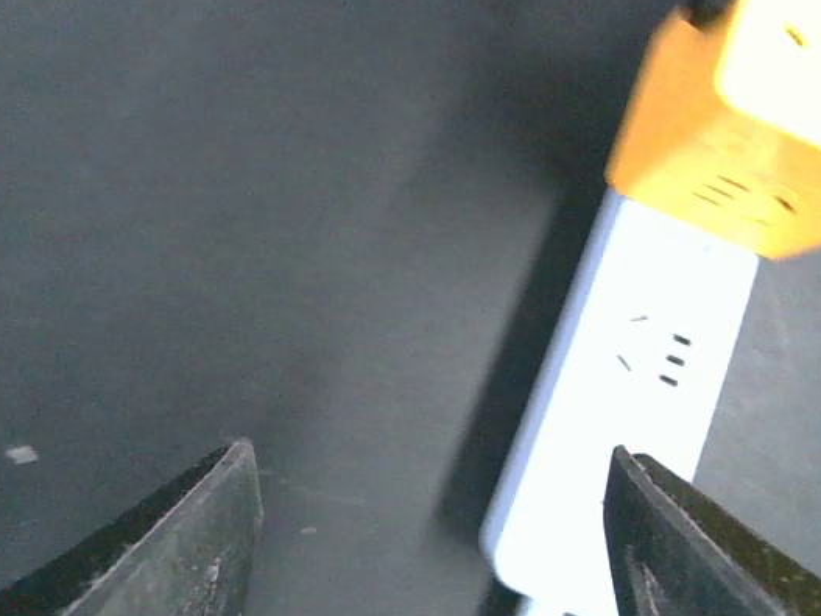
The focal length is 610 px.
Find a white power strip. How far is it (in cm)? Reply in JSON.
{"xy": [644, 339], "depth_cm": 17.5}
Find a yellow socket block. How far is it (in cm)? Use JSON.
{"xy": [773, 130], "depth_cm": 13.1}
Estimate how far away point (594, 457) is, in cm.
16.7
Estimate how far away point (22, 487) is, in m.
0.172
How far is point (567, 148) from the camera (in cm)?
21.2
